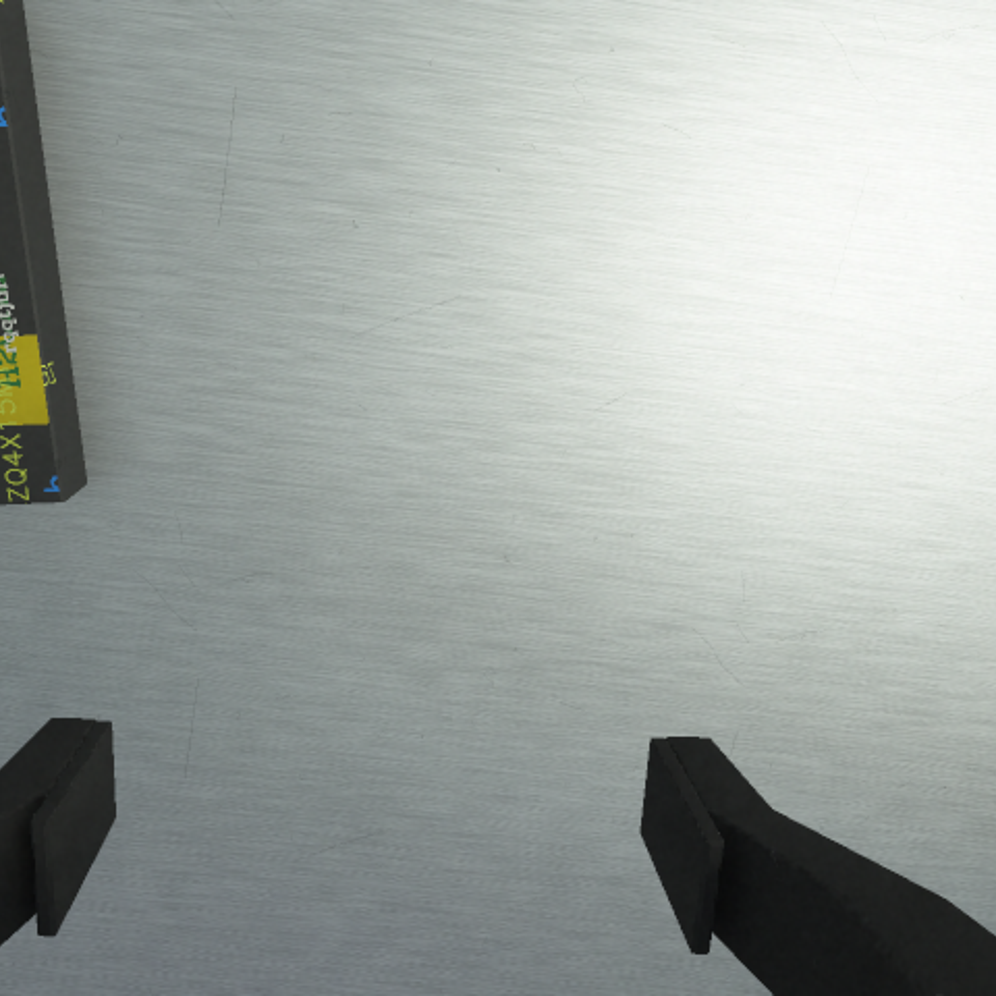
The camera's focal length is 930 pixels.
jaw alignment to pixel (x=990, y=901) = right 21 cm; down 15 cm
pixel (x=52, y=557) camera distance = 29 cm
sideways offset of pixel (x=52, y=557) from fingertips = left 10 cm
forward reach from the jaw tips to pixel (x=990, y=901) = 16 cm
